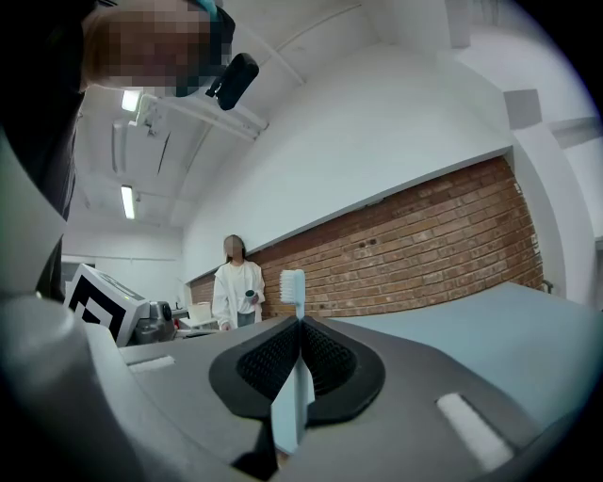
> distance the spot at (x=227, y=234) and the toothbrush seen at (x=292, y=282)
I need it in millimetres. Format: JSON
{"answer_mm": 1729}
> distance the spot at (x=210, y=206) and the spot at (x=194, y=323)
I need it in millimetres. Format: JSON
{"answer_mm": 1732}
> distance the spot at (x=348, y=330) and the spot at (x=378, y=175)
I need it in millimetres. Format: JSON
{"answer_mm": 819}
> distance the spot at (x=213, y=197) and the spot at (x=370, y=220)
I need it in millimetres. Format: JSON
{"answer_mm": 2284}
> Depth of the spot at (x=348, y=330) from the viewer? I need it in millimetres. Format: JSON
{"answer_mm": 82}
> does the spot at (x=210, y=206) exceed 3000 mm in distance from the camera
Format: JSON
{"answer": false}
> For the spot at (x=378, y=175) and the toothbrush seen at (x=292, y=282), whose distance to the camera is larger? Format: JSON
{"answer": "spot at (x=378, y=175)"}
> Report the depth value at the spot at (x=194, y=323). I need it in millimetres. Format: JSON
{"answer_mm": 1283}
